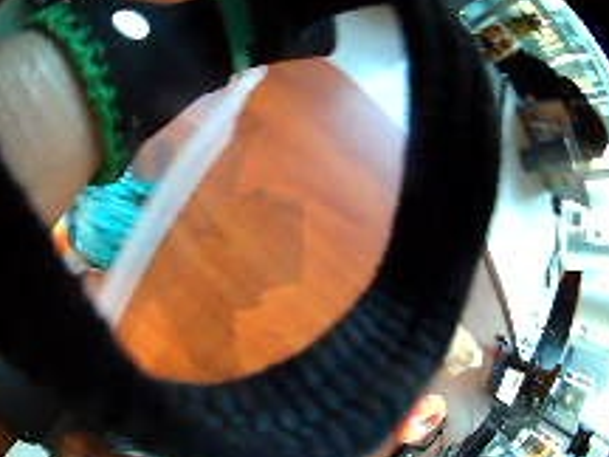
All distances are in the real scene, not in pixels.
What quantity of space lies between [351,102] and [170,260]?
34.1 centimetres

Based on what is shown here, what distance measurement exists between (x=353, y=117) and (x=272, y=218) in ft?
0.639

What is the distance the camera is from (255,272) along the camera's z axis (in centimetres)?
24.2

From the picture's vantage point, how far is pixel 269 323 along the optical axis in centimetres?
23.1

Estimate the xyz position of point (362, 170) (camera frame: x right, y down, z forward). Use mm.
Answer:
(78, -79, 286)

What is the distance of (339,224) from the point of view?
0.267m

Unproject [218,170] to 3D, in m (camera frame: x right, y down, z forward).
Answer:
(-0.110, -0.078, 0.262)

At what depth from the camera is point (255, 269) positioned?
24.3 cm

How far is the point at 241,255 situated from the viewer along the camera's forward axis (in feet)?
0.797

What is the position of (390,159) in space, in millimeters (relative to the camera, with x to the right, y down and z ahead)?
(123, -100, 293)

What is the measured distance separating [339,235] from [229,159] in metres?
0.173

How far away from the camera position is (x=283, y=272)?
0.247 meters

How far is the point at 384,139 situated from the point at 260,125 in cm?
17.7

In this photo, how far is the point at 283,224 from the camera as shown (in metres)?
0.258

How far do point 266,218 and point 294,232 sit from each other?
0.125 feet

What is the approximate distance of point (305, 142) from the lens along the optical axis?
278mm

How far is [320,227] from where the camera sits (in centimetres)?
26.3

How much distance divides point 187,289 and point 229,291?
0.178ft
